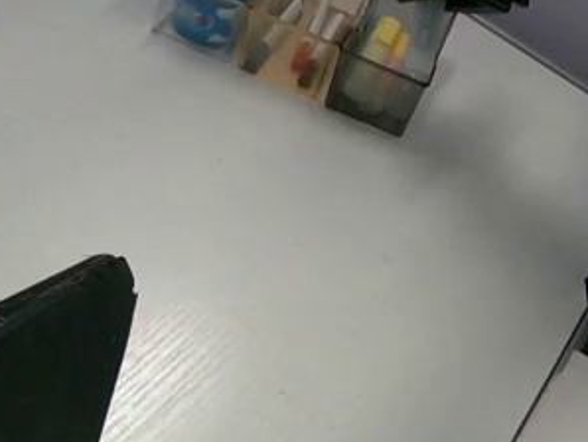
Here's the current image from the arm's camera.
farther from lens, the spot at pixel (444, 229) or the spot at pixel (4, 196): spot at pixel (444, 229)
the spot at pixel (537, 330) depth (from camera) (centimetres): 55.2
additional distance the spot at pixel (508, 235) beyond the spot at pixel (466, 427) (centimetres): 12.4
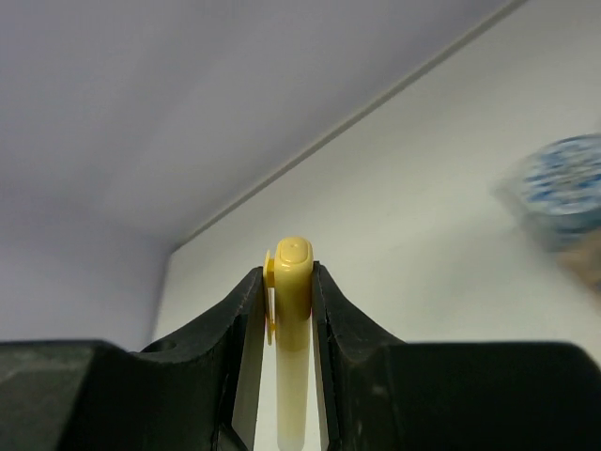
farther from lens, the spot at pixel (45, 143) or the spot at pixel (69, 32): spot at pixel (45, 143)
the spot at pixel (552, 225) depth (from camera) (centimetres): 26.3
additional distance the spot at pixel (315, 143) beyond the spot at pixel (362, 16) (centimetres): 17.8
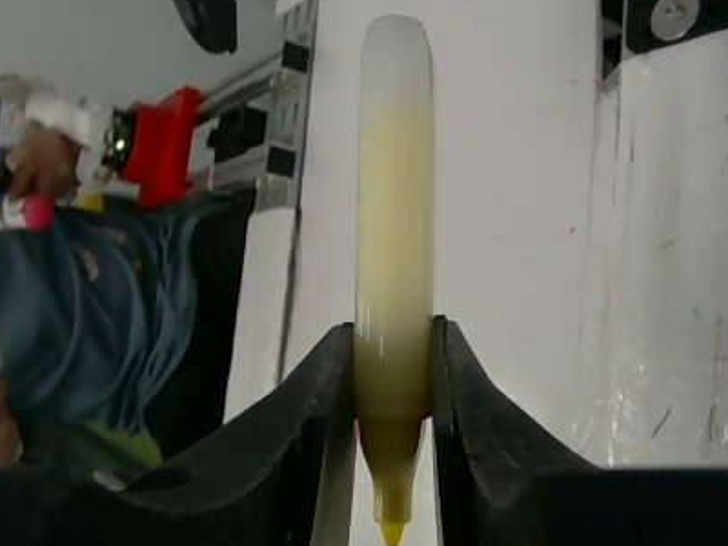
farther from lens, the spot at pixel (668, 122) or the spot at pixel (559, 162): spot at pixel (559, 162)
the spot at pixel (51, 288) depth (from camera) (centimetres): 105.2
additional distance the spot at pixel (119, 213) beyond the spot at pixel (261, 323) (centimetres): 38.5
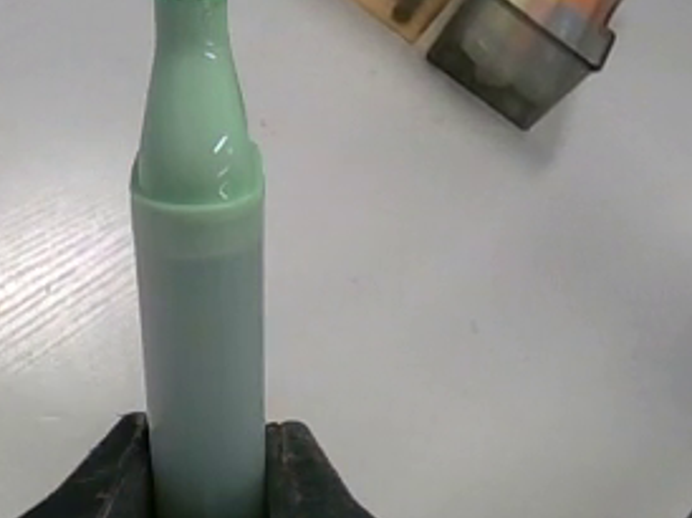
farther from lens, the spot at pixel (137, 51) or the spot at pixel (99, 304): spot at pixel (137, 51)
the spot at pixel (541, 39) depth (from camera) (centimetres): 53.7
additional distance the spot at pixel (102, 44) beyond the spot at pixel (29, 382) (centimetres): 9.3
